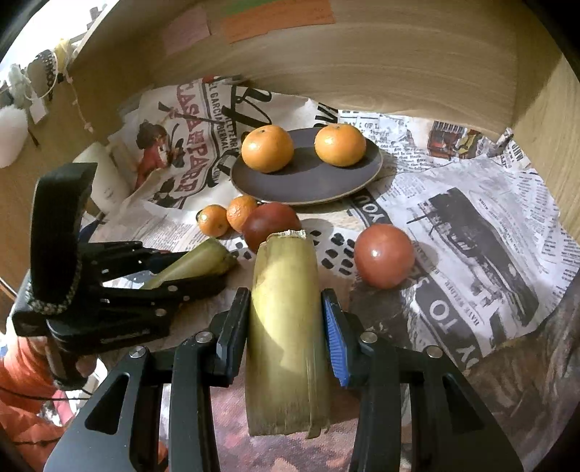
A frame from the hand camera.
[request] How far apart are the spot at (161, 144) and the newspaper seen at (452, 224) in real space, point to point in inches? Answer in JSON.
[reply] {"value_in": 18.5}
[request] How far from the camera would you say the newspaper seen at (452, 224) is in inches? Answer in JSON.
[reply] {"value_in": 7.0}
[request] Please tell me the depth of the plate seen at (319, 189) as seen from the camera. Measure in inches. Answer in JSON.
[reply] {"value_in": 9.4}
